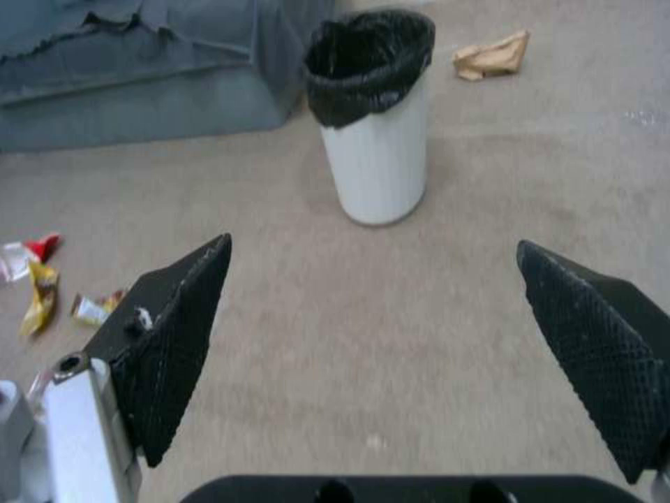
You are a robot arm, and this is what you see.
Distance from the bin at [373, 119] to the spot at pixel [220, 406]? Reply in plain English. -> Roughly 44.7 centimetres in a straight line.
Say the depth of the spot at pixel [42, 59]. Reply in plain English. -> The camera is 111.9 centimetres from the spot at pixel [42, 59].
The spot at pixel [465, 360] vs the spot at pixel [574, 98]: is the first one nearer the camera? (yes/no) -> yes
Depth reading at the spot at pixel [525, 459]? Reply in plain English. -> About 42.9 centimetres from the camera.
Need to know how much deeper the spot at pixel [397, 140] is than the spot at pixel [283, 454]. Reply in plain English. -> That's about 11.9 centimetres.
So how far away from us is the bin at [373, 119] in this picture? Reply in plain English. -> That's 58.6 centimetres.
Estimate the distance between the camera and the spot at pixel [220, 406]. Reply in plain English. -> Roughly 56.7 centimetres from the viewpoint.
